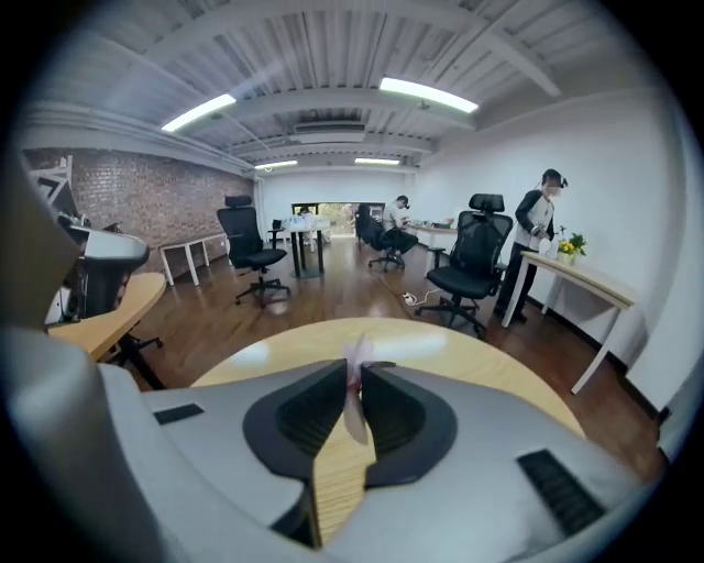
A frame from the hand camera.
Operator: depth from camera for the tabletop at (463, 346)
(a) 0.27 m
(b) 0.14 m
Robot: (a)
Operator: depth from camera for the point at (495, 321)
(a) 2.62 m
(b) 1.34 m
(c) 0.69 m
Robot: (b)
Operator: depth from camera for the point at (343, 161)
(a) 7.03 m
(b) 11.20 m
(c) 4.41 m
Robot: (c)
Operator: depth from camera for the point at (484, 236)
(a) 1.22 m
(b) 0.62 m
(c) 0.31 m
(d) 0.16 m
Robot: (a)
